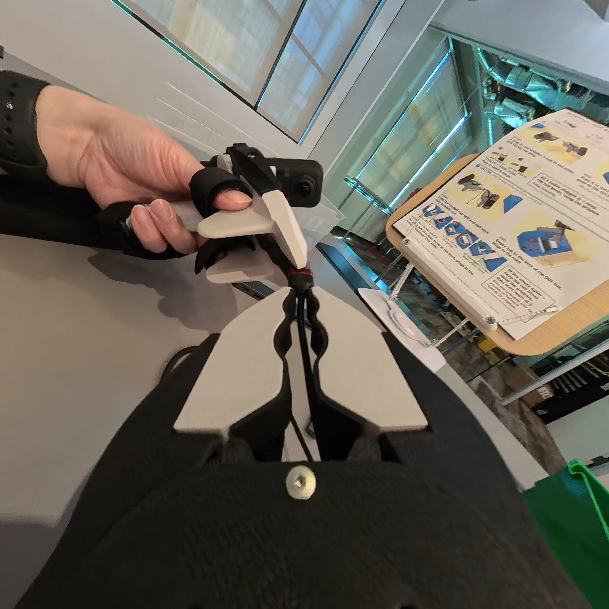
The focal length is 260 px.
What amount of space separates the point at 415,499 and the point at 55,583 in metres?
0.062

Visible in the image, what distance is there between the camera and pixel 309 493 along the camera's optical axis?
0.050m

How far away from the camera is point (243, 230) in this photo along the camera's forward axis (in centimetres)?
15.4

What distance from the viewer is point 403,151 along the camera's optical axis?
4.461 m

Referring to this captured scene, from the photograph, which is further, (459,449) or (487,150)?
(487,150)

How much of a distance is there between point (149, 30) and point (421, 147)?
437.2cm

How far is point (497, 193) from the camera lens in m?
0.447

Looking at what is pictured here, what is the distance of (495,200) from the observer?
0.445 metres

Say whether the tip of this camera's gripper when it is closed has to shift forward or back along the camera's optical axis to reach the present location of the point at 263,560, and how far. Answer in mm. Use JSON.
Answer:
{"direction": "back", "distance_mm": 104}

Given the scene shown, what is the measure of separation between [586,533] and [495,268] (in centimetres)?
33.9

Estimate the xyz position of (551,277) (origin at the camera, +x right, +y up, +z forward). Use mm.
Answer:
(377, 42, 390)

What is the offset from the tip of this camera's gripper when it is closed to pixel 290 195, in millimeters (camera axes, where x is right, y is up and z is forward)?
(-13, 107, 123)

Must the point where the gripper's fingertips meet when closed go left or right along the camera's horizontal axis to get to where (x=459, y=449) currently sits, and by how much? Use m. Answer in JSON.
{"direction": "right", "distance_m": 0.037}

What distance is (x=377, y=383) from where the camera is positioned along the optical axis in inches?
2.97

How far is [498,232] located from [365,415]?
50.5 cm

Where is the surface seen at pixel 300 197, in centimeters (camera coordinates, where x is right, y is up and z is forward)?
(-0.5, 11.3, 26.9)

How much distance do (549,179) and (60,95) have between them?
24.67 inches

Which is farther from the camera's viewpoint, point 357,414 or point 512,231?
point 512,231

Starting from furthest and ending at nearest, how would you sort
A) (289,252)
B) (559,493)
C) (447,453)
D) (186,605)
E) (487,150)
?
1. (487,150)
2. (559,493)
3. (289,252)
4. (447,453)
5. (186,605)

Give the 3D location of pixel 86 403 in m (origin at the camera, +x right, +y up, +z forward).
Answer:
(-0.122, -0.055, 0.142)

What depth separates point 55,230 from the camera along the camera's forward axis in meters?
0.198

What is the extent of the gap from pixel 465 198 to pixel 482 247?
10.2cm

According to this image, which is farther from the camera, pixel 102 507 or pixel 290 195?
pixel 290 195

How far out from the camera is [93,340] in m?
0.168

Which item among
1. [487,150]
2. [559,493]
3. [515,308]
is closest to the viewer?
[559,493]

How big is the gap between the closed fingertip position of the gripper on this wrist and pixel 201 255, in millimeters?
95

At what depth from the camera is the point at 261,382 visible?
0.076 metres
